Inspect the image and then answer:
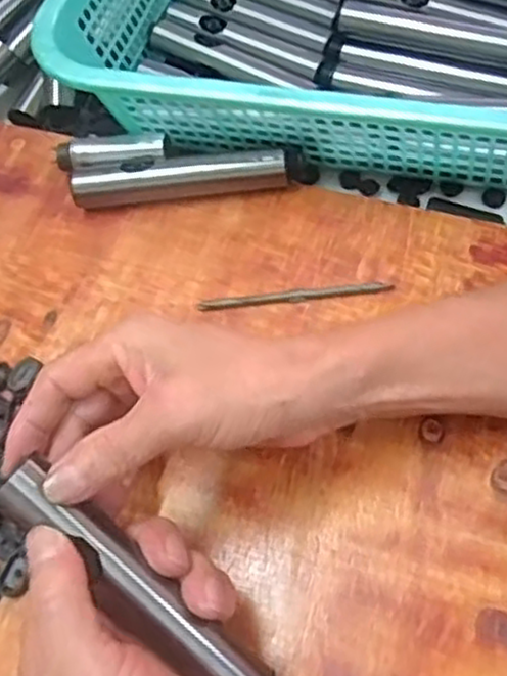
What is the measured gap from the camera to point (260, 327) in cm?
44.6

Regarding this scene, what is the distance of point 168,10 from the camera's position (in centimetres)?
56.9

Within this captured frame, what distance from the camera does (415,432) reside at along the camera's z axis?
40.3 cm

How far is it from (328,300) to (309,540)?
13.6 cm

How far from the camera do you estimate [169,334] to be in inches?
13.51

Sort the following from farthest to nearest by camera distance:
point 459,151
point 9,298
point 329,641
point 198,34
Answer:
1. point 198,34
2. point 9,298
3. point 459,151
4. point 329,641

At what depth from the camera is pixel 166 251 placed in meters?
0.481

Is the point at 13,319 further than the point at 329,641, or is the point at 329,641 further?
the point at 13,319

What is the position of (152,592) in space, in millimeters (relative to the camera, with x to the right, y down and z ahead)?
(-40, 104, 337)

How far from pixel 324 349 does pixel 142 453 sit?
0.293 feet

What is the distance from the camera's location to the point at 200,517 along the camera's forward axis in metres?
0.402

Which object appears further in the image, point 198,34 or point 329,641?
point 198,34

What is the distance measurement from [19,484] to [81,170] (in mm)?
238

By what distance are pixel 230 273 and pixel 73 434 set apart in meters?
0.150

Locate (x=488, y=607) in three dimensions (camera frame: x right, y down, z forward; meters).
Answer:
(0.111, 0.124, 0.359)

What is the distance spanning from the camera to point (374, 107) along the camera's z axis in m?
0.397

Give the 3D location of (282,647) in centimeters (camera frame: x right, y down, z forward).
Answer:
(1.6, 14.1, 36.9)

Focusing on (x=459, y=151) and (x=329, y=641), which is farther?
(x=459, y=151)

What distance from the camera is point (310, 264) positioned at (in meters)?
0.459

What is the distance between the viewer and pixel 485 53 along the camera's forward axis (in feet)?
1.569

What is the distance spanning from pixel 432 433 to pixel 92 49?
33.8 centimetres

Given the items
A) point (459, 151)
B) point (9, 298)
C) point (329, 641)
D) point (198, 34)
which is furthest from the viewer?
point (198, 34)

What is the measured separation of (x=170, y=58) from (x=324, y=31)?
11.7cm
